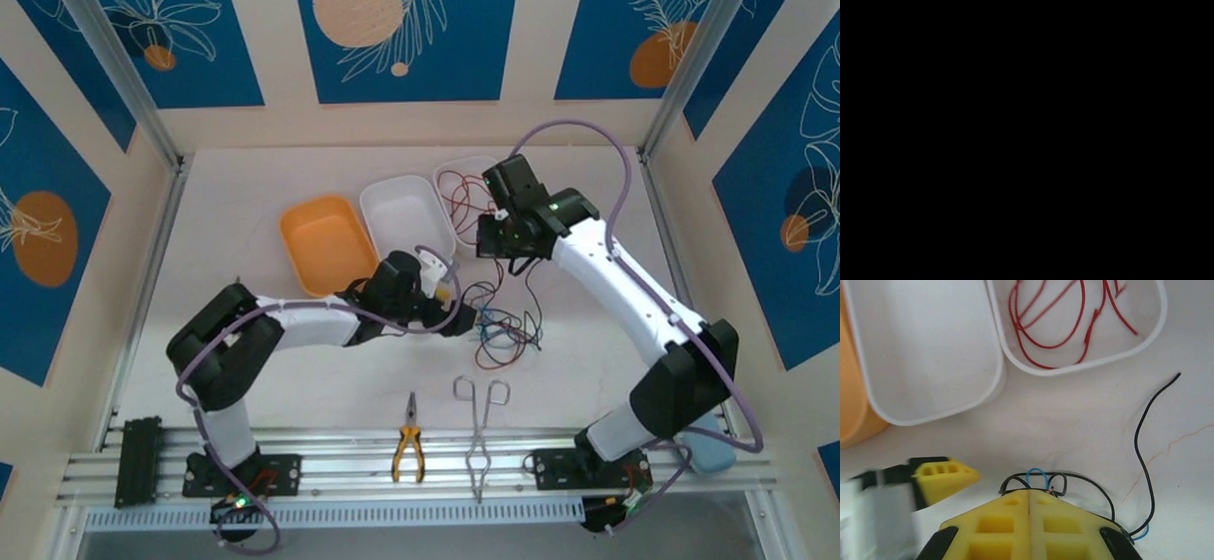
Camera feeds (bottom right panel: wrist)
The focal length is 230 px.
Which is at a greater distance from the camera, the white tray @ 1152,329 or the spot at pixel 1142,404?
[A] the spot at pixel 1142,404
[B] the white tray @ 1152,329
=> A
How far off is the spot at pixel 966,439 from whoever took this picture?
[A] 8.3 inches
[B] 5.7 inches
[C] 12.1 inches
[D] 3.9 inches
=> C
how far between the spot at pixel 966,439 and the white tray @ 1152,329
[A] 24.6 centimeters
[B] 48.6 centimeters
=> A
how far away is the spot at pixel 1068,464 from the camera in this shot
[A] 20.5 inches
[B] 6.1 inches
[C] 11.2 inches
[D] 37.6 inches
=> C
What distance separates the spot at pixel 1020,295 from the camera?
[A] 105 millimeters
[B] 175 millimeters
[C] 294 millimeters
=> C
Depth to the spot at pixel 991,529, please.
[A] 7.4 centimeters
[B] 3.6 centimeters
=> A
